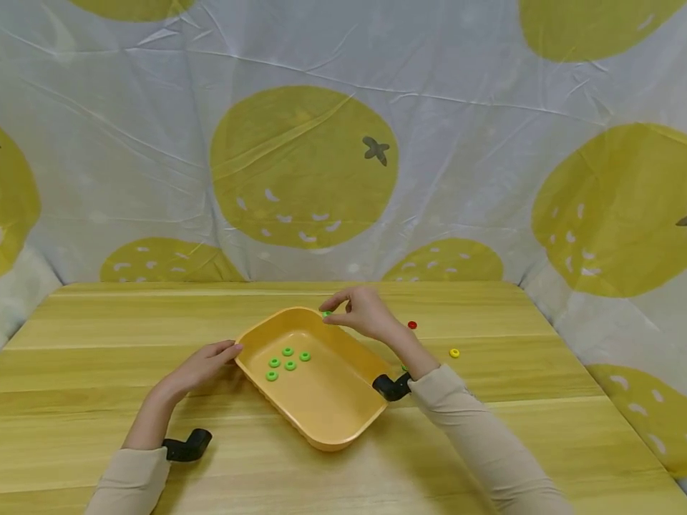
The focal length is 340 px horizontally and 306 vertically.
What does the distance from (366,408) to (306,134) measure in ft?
1.579

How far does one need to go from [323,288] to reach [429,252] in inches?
9.72

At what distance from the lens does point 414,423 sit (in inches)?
19.44

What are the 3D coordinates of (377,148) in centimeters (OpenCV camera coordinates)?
(5.7, -20.4, 57.0)

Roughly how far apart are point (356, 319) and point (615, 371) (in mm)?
483

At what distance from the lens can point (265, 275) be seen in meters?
0.732

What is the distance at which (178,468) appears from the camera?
43.8 cm

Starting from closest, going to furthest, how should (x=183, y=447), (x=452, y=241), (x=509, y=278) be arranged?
(x=183, y=447) < (x=452, y=241) < (x=509, y=278)

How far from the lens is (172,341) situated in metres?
0.593

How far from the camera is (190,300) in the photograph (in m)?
0.682

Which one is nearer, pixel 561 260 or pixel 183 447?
pixel 183 447

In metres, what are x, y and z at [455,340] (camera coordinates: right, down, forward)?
(0.218, 0.179, 0.654)

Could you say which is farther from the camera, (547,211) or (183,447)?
(547,211)

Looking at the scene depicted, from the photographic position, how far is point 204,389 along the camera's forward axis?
527mm

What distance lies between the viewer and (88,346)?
0.556 m

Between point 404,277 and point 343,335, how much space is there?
0.900 ft

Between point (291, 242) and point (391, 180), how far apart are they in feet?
0.765

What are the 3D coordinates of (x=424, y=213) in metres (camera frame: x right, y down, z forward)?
(0.163, -0.096, 0.674)

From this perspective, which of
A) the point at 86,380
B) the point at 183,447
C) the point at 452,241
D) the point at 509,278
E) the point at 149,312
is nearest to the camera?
the point at 183,447

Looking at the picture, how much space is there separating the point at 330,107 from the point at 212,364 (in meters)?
0.448

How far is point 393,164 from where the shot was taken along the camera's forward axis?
23.43 inches

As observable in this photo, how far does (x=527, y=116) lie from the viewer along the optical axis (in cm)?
57.0

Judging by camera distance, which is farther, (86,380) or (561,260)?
(561,260)
